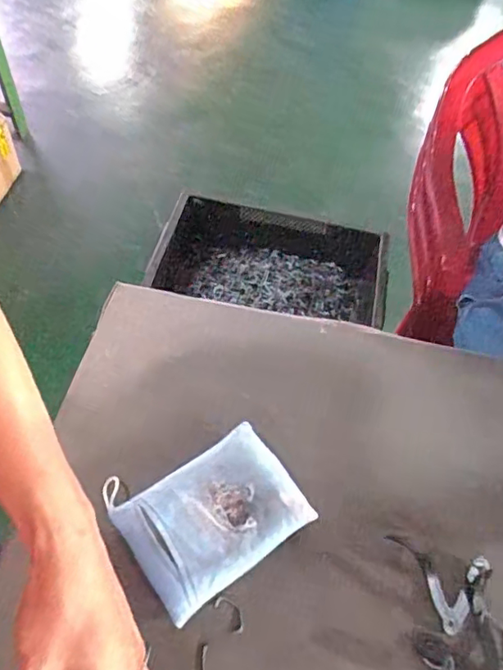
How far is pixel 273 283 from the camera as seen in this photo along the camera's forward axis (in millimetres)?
880

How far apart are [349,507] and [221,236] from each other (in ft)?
1.801

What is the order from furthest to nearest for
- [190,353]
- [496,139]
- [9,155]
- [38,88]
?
[38,88], [9,155], [496,139], [190,353]

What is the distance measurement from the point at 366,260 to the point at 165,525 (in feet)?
1.936

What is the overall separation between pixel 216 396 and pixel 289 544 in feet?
0.580

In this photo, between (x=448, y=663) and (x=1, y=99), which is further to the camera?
(x=1, y=99)

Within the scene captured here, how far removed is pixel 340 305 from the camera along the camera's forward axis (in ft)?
3.031

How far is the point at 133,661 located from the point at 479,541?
0.378 meters

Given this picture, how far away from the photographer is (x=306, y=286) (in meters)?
0.921

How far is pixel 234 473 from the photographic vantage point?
22.29 inches

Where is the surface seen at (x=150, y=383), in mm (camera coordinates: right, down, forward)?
(-118, 56, 660)

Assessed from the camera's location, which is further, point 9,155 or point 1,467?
point 9,155

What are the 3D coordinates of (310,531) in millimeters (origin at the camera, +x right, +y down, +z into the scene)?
(57, 189, 563)

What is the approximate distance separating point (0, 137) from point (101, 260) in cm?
46.5

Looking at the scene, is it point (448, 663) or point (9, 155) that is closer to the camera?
point (448, 663)

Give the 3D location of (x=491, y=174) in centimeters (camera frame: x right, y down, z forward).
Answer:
(54.8, -36.9, 131.1)

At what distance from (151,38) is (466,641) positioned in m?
2.648

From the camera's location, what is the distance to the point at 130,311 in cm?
70.8

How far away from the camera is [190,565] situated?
1.716 feet

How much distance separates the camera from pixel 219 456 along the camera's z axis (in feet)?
1.883

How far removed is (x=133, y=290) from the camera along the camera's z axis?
72.6 cm

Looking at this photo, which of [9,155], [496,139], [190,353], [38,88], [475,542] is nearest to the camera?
[475,542]

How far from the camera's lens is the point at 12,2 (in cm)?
238.1
